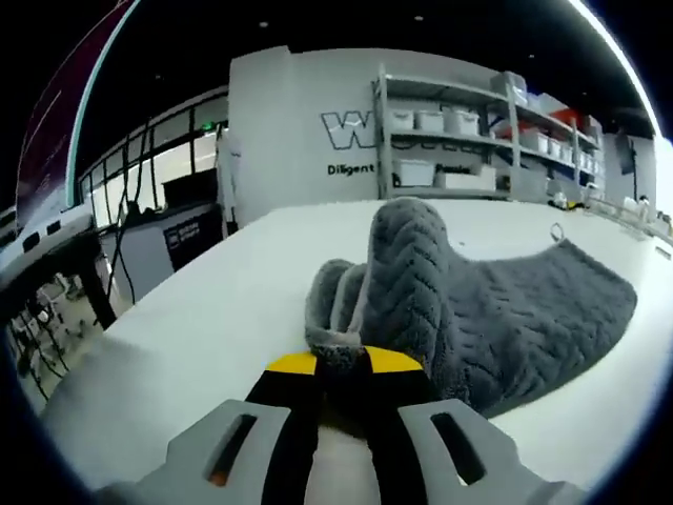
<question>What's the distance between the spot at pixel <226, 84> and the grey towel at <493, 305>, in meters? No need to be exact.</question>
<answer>They're about 3.93 meters apart.</answer>
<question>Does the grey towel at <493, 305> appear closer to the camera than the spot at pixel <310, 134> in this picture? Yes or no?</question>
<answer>yes</answer>
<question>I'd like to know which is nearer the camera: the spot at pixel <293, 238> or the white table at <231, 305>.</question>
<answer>Closer: the white table at <231, 305></answer>
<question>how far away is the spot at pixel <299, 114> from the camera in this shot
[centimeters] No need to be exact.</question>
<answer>Maybe 217 centimeters.</answer>
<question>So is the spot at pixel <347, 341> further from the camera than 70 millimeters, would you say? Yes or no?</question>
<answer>yes</answer>
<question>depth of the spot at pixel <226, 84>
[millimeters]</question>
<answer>About 2378 millimeters.</answer>
